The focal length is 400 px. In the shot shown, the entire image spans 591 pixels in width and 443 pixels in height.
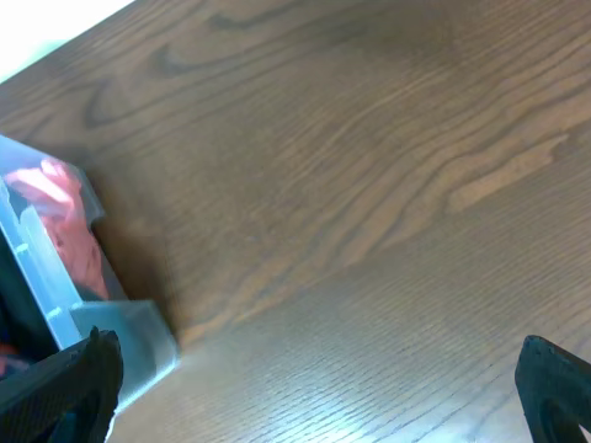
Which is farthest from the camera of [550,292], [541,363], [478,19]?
[478,19]

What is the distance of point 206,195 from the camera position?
1.301 feet

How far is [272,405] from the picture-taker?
368 mm

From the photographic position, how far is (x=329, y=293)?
0.364m

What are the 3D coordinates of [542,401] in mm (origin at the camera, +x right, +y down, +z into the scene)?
(54, 39, 83)

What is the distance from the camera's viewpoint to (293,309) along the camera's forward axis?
0.370m

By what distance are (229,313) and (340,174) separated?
0.168 meters

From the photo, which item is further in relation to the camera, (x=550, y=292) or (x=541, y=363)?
(x=550, y=292)

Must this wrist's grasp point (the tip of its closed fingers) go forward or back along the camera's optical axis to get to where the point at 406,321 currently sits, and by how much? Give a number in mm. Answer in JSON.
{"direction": "forward", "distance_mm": 252}

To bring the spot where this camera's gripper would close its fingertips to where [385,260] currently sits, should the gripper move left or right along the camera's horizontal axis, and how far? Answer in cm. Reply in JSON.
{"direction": "right", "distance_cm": 7.6}

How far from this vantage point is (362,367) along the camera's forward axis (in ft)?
1.157

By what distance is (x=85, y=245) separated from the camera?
0.383 meters

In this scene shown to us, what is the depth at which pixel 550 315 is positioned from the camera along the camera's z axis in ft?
1.058

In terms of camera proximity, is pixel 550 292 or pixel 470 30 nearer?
pixel 550 292

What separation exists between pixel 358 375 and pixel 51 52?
46.6 cm

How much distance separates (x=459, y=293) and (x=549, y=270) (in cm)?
7.7

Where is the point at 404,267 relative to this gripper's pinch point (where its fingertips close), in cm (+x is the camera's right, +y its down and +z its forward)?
(9.2, 0.7, 25.6)

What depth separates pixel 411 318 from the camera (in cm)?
34.7

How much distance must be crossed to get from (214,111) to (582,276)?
366mm

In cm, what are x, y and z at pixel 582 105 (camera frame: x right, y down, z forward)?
(24.9, -10.1, 32.8)

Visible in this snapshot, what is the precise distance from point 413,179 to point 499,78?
11.8 centimetres

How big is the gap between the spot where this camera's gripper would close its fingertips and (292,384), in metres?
0.294

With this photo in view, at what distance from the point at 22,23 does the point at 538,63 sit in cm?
49.2

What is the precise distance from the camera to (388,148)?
0.361 m

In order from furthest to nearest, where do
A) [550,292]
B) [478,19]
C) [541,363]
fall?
[478,19] > [550,292] > [541,363]

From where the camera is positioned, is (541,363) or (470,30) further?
(470,30)

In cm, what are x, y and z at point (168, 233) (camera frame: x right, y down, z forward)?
(-12.5, 1.2, 40.2)
